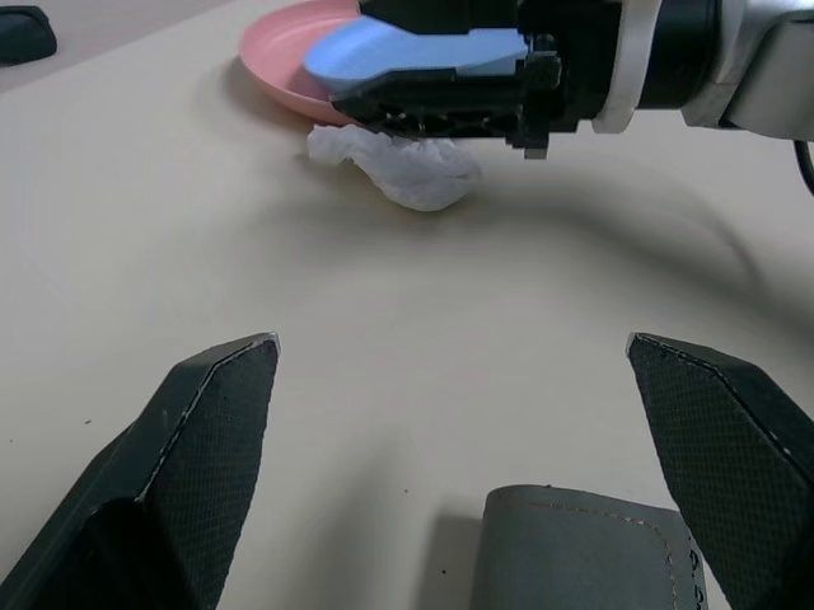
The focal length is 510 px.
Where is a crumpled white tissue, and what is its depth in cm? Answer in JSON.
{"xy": [401, 162], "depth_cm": 27.8}
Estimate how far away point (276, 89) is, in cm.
32.1
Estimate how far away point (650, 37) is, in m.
0.179
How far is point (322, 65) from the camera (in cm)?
36.4
